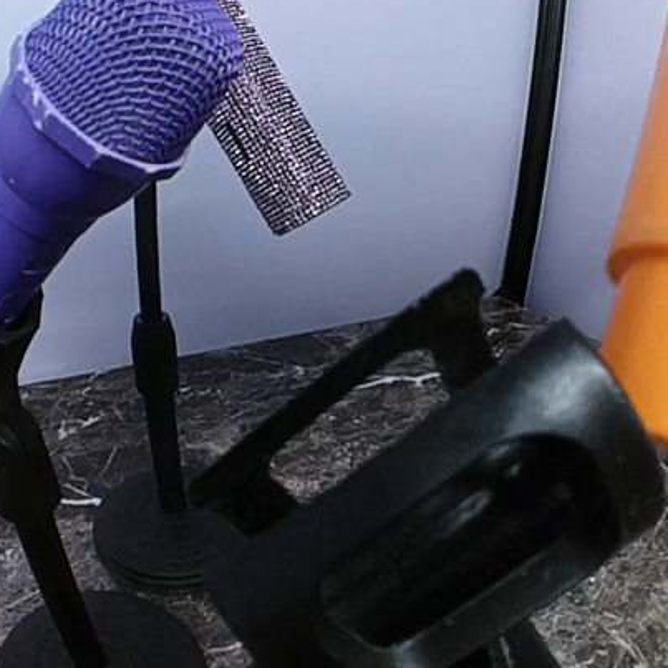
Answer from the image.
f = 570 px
Input: If the purple microphone is the target, is a leftward correction in the camera view the wrong move? Return JSON.
Output: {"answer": "no"}
Input: Is more or less of the purple microphone found on the photo's left half than on its right half? Return JSON.
Output: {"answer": "more"}
